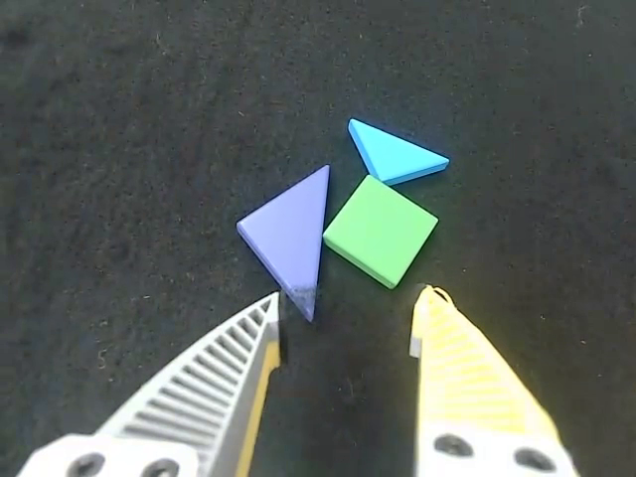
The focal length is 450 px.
Please compare the surface at [345, 308] and the surface at [163, 27] and say which is nearer to the camera. Tell me briefly.
Answer:
Looks like the surface at [345, 308].
Can you tell how far the purple triangle seen at [291, 235] is from the camera in cm? Tell me briefly.
Answer:
Close to 17.6 cm.
What is the depth value of the surface at [462, 447] in cm? Tell me briefly.
Answer:
The camera is 7.5 cm from the surface at [462, 447].
Looking at this photo, is the surface at [95, 57] or the surface at [60, 365] farther from where the picture was taken? Tell me briefly.
Answer:
Probably the surface at [95, 57].
The surface at [468, 130] — depth in cm? Tell me briefly.
Answer:
Roughly 21.3 cm from the viewpoint.
camera to the surface at [391, 239] distance pls
Give it in cm. Tell me briefly.
Answer:
It's 17.9 cm away.
